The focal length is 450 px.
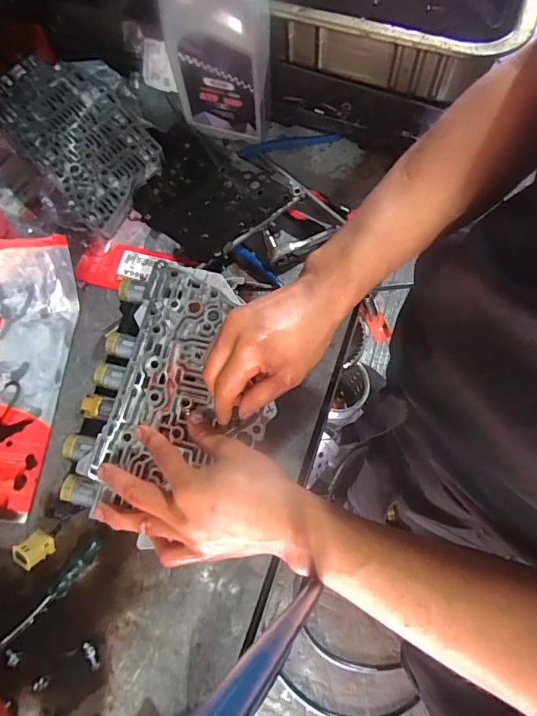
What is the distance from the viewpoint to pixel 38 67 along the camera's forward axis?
583mm

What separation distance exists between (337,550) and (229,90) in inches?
20.83

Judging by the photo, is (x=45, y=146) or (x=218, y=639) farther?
(x=45, y=146)

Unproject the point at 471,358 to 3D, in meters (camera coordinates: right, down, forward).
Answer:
(0.130, -0.001, 0.285)

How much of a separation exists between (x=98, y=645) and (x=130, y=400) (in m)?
0.25

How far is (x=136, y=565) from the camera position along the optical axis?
489 millimetres

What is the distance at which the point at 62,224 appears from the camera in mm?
589

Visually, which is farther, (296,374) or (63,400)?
(63,400)

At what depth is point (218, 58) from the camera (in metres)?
0.50

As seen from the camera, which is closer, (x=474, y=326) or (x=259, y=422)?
(x=474, y=326)

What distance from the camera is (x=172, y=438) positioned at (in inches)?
16.40

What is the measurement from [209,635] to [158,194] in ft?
1.70

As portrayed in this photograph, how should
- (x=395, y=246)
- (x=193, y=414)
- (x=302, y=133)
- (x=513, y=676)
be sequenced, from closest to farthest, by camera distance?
(x=513, y=676) → (x=395, y=246) → (x=193, y=414) → (x=302, y=133)

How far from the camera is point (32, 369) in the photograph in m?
0.54

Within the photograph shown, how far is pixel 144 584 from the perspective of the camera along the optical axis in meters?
0.48

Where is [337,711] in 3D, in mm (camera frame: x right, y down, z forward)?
(169, 853, 1130)

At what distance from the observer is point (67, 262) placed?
51.6 cm

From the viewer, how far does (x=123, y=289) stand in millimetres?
489

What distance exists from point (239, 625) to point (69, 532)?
0.678 feet

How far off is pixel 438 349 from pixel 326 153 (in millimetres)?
409

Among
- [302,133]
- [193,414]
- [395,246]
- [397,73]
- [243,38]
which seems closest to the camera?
[395,246]

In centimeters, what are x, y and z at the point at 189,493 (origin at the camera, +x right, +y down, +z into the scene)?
(-5.9, 10.0, 34.2)

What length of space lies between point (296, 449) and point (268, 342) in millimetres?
185
